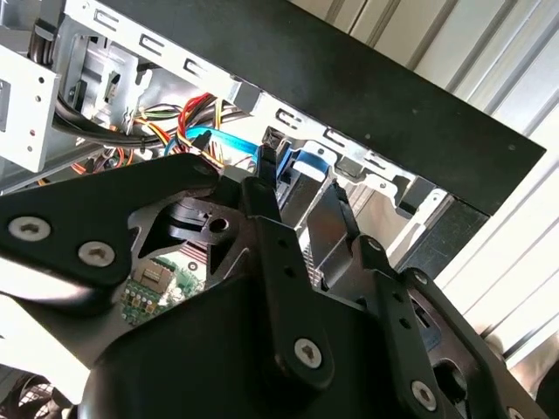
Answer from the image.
Query: If I'm looking through this camera, how far away is the spot at (114, 63)?
A) 469 mm
B) 264 mm
Result: B
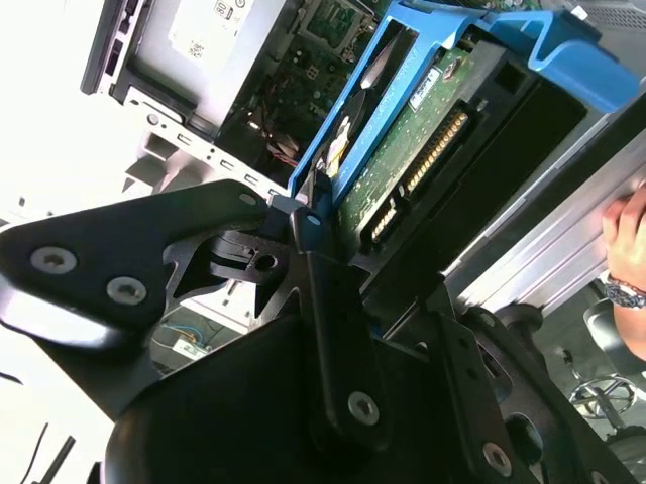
Query: If I'm looking through this camera, how far away is the spot at (243, 428)?
A) 101 mm
B) 62 mm
Result: B
